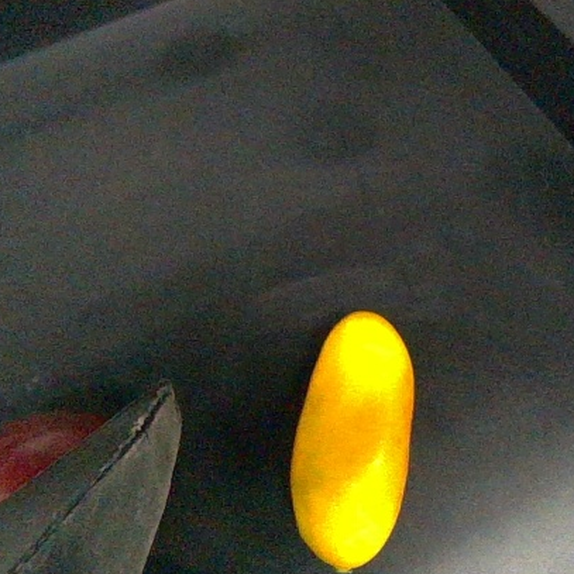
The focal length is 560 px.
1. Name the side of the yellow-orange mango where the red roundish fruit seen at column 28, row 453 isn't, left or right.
right
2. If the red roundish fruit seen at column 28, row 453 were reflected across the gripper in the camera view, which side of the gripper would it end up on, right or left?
right
